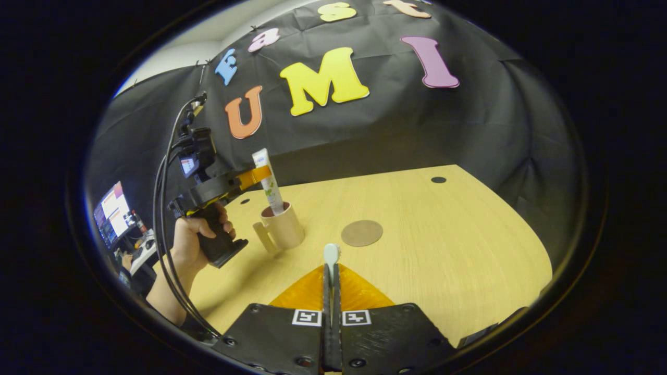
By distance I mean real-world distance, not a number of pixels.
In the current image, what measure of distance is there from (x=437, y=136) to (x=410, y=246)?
1.633 feet

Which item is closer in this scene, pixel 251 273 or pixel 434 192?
pixel 251 273

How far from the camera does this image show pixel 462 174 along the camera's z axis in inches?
18.85

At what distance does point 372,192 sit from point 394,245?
0.26 m

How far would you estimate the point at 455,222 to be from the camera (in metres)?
0.29

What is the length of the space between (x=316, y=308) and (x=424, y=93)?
68.5 cm

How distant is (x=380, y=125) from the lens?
567 mm

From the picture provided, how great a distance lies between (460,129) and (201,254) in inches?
31.79

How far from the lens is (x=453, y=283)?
6.40 inches

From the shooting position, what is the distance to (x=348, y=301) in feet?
0.28

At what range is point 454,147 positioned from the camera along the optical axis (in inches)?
20.15

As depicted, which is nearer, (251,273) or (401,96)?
(251,273)

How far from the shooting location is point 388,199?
45.8 cm

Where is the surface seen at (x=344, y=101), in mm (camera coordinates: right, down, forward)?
(36, -401, 566)

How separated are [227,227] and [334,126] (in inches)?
22.65

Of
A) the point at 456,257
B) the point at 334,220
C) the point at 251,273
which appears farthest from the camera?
the point at 334,220

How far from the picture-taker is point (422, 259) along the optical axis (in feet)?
0.76

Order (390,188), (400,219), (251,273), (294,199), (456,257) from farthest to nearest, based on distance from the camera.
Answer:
(294,199)
(390,188)
(400,219)
(251,273)
(456,257)

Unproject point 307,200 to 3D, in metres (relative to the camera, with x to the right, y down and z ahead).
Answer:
(-0.100, 0.032, 0.587)

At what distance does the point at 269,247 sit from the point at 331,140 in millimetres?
521

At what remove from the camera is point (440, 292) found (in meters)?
0.16

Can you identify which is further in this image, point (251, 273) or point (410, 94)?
point (410, 94)

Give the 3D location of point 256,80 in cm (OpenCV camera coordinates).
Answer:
(-42.2, -67.9, 62.3)
